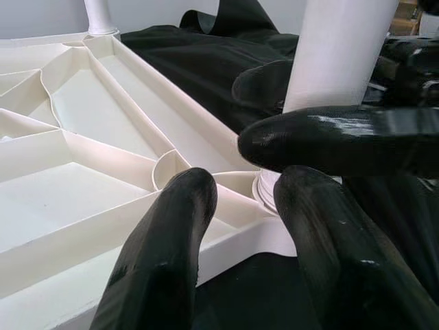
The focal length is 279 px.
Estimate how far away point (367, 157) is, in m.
0.092
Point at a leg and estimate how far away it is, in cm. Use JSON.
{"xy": [336, 48], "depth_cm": 8.9}
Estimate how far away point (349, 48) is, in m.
0.089
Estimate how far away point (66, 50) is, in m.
0.297
